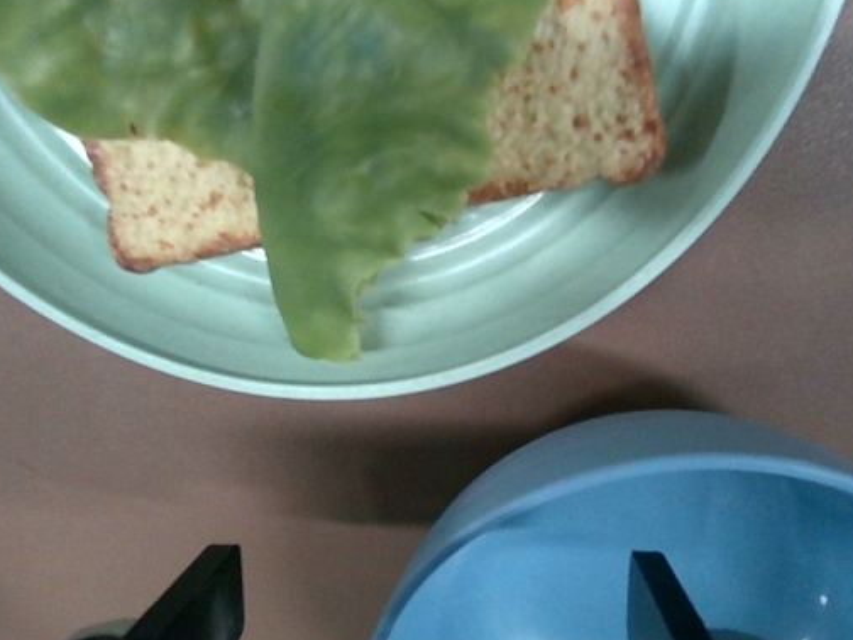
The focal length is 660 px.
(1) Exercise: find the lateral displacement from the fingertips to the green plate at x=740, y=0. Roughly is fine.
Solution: Right by 6 centimeters
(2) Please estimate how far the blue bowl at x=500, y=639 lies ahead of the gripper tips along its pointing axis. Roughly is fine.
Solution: Around 2 centimeters
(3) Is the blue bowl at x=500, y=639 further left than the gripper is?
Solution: Nope
